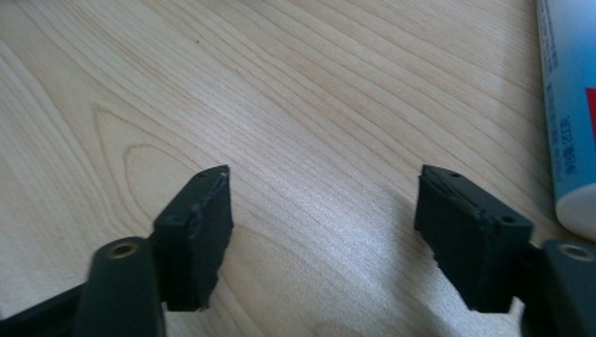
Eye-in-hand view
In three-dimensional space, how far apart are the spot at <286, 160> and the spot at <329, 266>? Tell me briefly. Around 43 mm.
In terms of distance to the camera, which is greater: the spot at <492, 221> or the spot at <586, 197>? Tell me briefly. The more distant is the spot at <586, 197>.
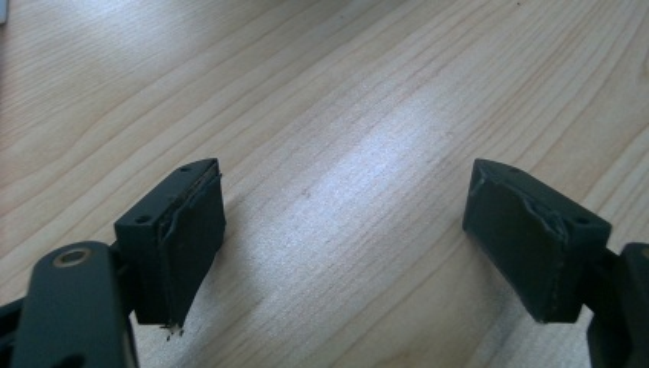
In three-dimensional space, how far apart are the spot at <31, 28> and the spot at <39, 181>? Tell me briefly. Around 79 mm.
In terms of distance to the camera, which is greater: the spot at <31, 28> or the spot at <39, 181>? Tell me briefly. The more distant is the spot at <31, 28>.
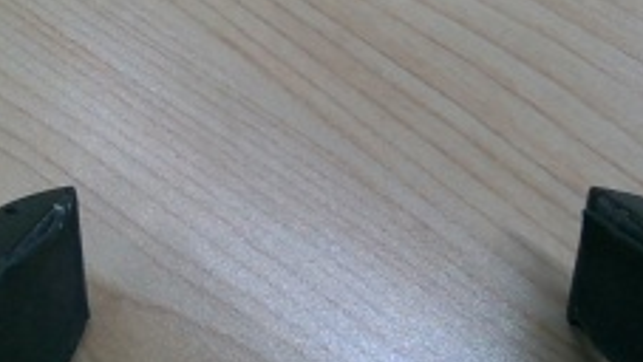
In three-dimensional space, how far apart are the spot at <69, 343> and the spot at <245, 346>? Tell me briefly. Around 27 mm.
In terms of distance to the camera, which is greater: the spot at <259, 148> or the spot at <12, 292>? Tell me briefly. The more distant is the spot at <259, 148>.
